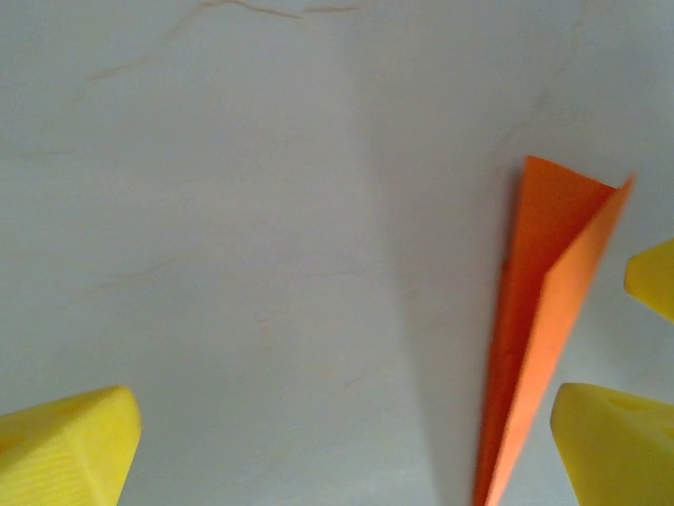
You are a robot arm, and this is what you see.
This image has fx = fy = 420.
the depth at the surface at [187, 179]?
I'd estimate 15.8 cm.
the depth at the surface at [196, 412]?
I'd estimate 15.3 cm.
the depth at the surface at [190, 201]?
I'd estimate 15.7 cm.
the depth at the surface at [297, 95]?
I'd estimate 17.8 cm.
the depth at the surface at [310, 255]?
I'd estimate 17.5 cm.
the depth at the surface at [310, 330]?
I'd estimate 17.2 cm.
